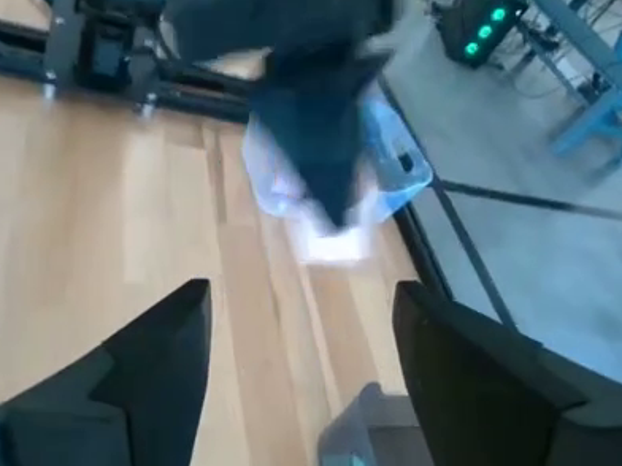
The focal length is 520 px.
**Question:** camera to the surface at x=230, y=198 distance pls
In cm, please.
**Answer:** roughly 55.5 cm

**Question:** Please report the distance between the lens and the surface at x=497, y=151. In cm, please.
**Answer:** roughly 269.0 cm

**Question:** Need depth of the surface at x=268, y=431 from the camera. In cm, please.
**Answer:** roughly 41.0 cm

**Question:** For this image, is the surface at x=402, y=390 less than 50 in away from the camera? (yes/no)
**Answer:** yes

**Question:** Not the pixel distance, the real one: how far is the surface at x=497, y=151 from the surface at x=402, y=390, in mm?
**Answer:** roughly 2410 mm

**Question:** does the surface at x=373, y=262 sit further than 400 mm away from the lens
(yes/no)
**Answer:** yes

